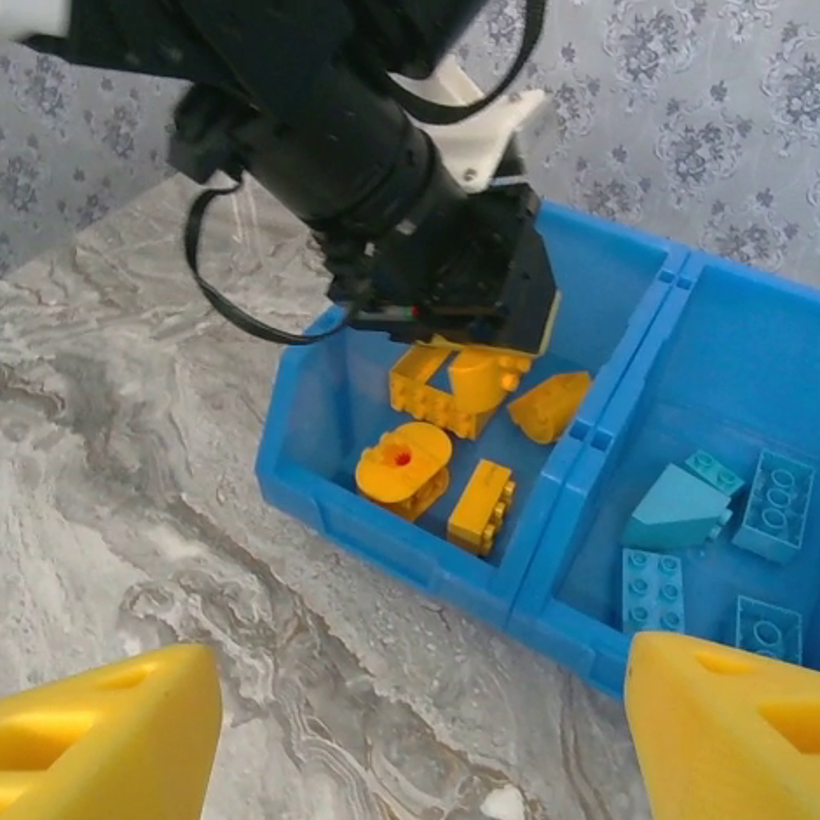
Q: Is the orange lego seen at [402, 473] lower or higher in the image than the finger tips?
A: higher
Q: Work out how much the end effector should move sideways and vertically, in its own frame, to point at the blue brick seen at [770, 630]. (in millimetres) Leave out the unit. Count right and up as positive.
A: (181, -176)
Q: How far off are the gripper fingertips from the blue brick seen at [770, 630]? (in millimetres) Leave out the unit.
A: 319
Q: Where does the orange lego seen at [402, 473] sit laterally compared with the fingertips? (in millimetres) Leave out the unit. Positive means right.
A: -7
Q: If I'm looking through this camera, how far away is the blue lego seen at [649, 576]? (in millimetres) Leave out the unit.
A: 362
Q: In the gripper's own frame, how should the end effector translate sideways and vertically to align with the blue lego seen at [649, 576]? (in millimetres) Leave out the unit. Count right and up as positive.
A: (125, -161)
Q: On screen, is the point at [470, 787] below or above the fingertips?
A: below
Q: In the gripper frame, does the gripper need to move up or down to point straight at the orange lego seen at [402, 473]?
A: down
